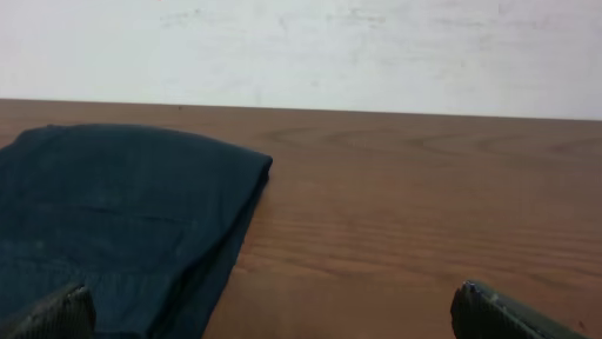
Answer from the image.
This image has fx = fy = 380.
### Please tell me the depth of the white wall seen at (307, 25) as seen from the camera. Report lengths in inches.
21.1

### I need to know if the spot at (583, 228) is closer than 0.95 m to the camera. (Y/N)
Y.

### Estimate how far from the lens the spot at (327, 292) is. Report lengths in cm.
30.3

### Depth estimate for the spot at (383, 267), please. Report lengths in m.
0.330

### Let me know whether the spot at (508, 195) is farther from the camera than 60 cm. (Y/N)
N.

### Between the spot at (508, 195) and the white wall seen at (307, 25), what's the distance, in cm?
33.5

